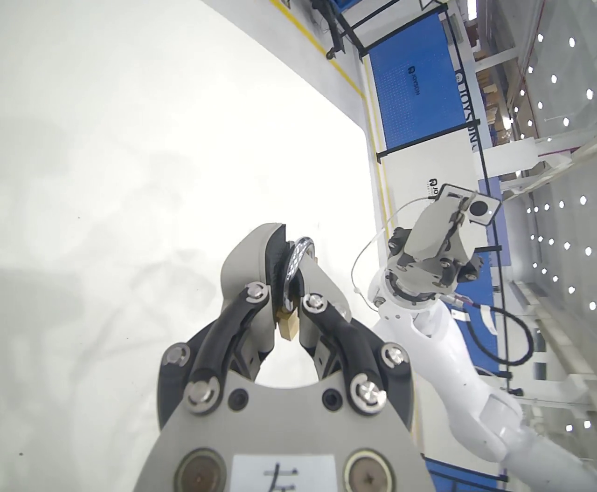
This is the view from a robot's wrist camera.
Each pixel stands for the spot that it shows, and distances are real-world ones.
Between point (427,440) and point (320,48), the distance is 514.2 centimetres.
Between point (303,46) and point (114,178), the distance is 228.1 centimetres.
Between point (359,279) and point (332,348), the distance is 52.3 centimetres.
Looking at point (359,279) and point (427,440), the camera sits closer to point (359,279).
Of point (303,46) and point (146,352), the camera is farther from point (303,46).
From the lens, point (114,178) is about 18.3 centimetres away.
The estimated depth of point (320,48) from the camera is 202.0 centimetres.
